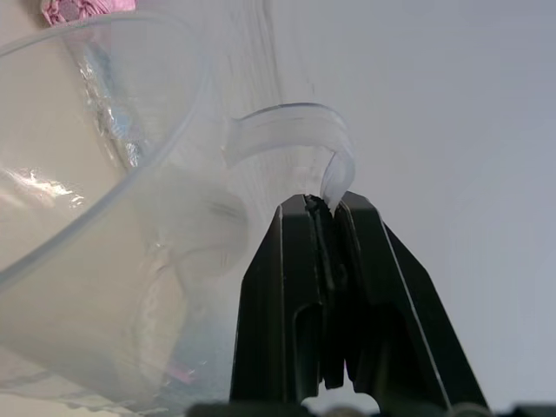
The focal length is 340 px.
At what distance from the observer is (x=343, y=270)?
6.4 centimetres

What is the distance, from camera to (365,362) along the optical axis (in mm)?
63

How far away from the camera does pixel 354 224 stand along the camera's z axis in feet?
0.229

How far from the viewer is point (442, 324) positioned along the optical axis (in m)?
0.060

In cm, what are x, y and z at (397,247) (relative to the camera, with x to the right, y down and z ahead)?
(2.3, 0.8, 6.7)

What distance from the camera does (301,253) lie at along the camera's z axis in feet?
0.210

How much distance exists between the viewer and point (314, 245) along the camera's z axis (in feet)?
0.221

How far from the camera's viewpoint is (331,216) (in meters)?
0.077

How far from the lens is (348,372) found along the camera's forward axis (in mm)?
68

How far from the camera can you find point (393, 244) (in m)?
0.067
